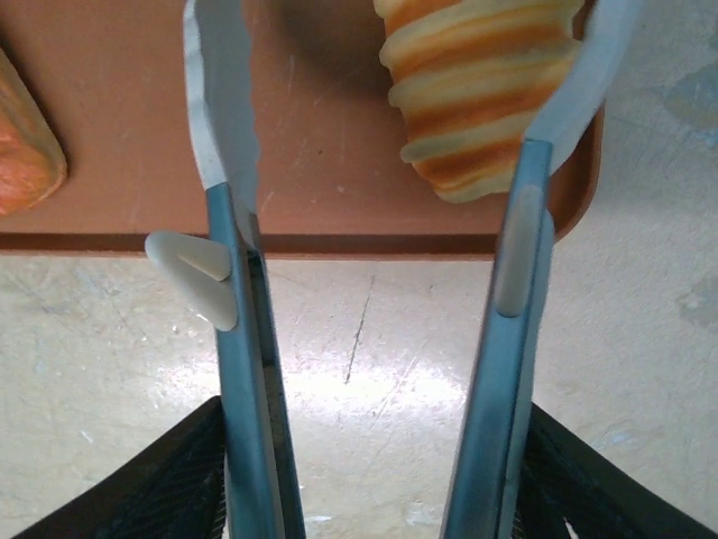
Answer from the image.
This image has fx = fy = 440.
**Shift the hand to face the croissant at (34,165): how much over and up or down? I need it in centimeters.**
left by 14.0 centimeters, up by 2.6 centimeters

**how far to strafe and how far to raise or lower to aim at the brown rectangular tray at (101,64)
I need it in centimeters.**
left by 11.7 centimeters, up by 6.3 centimeters

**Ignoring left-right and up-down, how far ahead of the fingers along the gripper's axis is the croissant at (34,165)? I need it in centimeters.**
approx. 11.1 centimeters

